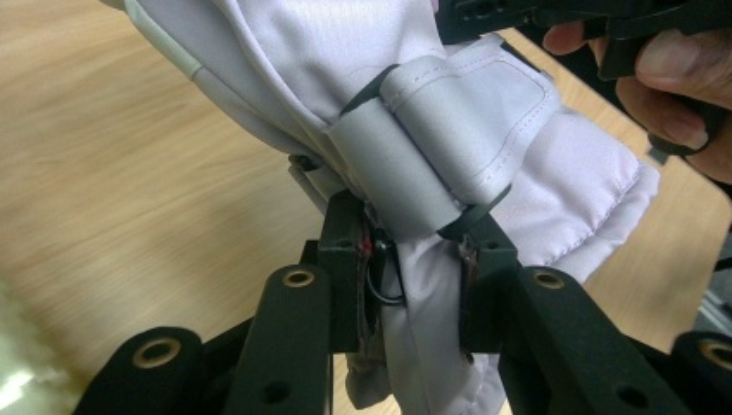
(1) How far would I have to move to get from the surface at (x=653, y=104) to the glove at (x=449, y=147) in a straight line in centimeters?
Solution: Close to 12.9 cm.
(2) What distance separates the surface at (x=2, y=173) from the surface at (x=130, y=232) in centimeters?
Solution: It comes to 8.9 cm.
(3) Tell me the distance from the viewpoint to the glove at (x=449, y=147). (in centimeters)
Solution: Depth: 7.4 cm.
(4) Distance of the surface at (x=653, y=104) from the lens in centimeters?
Solution: 15.1 cm.
